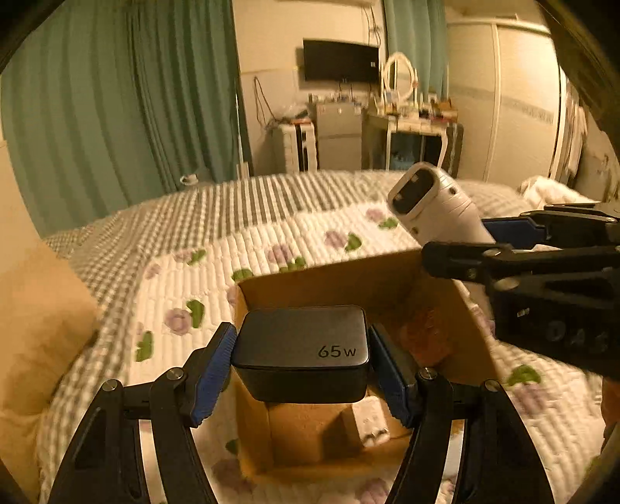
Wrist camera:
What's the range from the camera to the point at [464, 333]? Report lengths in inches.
7.6

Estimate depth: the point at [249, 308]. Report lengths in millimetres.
255

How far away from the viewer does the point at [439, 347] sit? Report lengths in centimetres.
21.9

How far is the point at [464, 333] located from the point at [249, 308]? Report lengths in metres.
0.231

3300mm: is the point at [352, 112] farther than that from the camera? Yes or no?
no

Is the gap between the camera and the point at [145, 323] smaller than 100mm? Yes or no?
no

